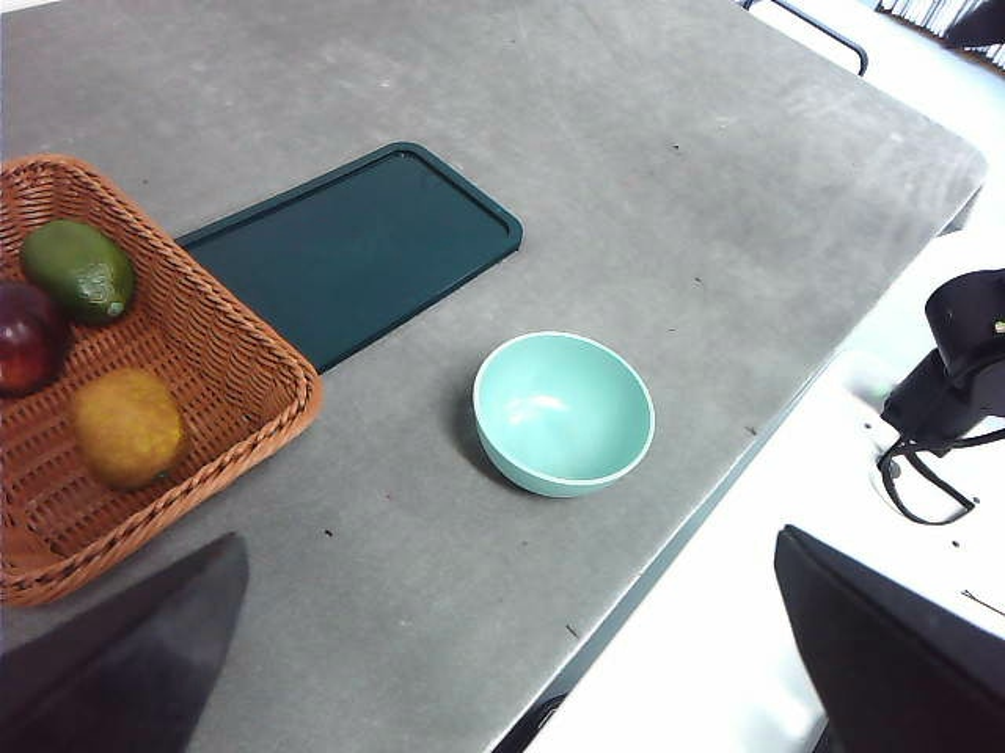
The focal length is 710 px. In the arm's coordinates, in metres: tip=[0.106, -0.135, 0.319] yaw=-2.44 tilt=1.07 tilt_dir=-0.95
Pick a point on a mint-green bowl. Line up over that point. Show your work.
Mint-green bowl: at (562, 411)
Going straight down, the gripper lands: below the picture
Gap right in the picture ≈ 0.074 m
Gap up in the picture ≈ 0.257 m
Picture right, in the arm's axes = (cos(yaw), sin(yaw)) = (cos(-2.44), sin(-2.44)) = (-0.764, -0.645)
Picture up, in the arm's axes = (-sin(yaw), cos(yaw)) = (0.645, -0.764)
Move = gap right · picture right + gap up · picture up = 0.074 · (-0.764, -0.645) + 0.257 · (0.645, -0.764) = (0.109, -0.244) m
Goal = tip + move = (0.106, -0.135) + (0.109, -0.244) = (0.215, -0.379) m
Length of the move = √(0.109² + (-0.244)²) = 0.267 m
Already lined up (within 0.02 m)? 0.267 ≥ 0.02, so no
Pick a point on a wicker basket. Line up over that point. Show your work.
Wicker basket: at (245, 391)
Going straight down, the gripper lands: below the picture
Gap right in the picture ≈ -0.138 m
Gap up in the picture ≈ 0.232 m
Picture right, in the arm's axes = (cos(yaw), sin(yaw)) = (cos(-2.44), sin(-2.44)) = (-0.764, -0.645)
Picture up, in the arm's axes = (-sin(yaw), cos(yaw)) = (0.645, -0.764)
Move = gap right · picture right + gap up · picture up = -0.138 · (-0.764, -0.645) + 0.232 · (0.645, -0.764) = (0.255, -0.088) m
Goal = tip + move = (0.106, -0.135) + (0.255, -0.088) = (0.361, -0.223) m
Length of the move = √(0.255² + (-0.088)²) = 0.270 m
Already lined up (within 0.02 m)? 0.270 ≥ 0.02, so no
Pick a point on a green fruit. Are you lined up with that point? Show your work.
Green fruit: at (68, 258)
Going straight down, the gripper lands: below the picture
Gap right in the picture ≈ -0.252 m
Gap up in the picture ≈ 0.290 m
Picture right, in the arm's axes = (cos(yaw), sin(yaw)) = (cos(-2.44), sin(-2.44)) = (-0.764, -0.645)
Picture up, in the arm's axes = (-sin(yaw), cos(yaw)) = (0.645, -0.764)
Move = gap right · picture right + gap up · picture up = -0.252 · (-0.764, -0.645) + 0.290 · (0.645, -0.764) = (0.380, -0.059) m
Goal = tip + move = (0.106, -0.135) + (0.380, -0.059) = (0.486, -0.194) m
Length of the move = √(0.380² + (-0.059)²) = 0.385 m
Lined up (within 0.02 m)? 0.385 ≥ 0.02, so no
